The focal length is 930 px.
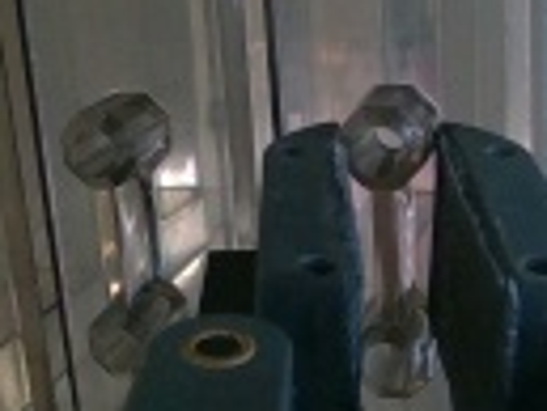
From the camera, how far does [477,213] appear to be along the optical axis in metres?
0.09

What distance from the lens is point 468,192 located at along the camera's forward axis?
0.09 metres

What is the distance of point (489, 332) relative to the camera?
0.08 m

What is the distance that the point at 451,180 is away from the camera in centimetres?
9.5

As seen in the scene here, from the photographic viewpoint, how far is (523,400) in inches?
3.05

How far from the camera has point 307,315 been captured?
0.259 feet

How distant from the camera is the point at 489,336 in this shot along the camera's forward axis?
79mm

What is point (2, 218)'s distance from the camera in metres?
0.13
